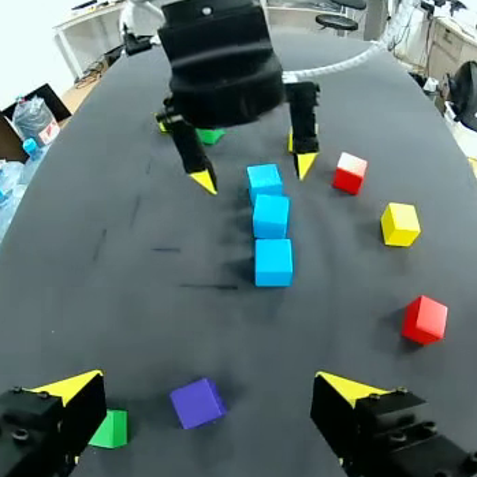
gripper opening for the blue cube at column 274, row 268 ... 29 millimetres
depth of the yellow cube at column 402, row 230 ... 219 millimetres
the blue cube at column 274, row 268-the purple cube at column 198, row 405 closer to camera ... the purple cube
